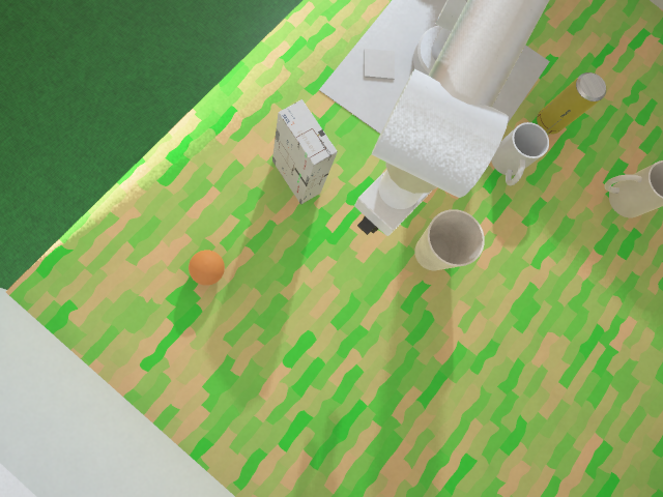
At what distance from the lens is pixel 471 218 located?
0.86 meters

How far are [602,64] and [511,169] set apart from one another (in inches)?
12.87

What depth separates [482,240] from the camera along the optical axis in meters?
0.85

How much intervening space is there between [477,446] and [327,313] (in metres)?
0.32

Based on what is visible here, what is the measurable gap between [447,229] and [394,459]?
38.2 cm

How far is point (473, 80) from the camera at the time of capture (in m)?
0.51

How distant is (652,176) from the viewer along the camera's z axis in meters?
1.00

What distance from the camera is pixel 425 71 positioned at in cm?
99.7

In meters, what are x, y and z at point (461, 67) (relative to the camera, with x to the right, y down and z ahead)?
(0.121, -0.168, 0.511)

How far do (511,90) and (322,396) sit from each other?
0.67m

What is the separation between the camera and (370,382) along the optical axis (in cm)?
88.4

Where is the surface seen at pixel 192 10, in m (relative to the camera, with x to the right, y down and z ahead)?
(-0.456, -0.778, 1.752)

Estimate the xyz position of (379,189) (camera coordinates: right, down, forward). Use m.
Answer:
(0.059, -0.072, 0.674)

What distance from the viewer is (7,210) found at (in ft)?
4.99

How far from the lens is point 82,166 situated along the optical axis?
5.191 feet

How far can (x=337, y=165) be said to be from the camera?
0.96m

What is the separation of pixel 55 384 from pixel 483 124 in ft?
1.75

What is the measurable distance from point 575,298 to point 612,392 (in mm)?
167
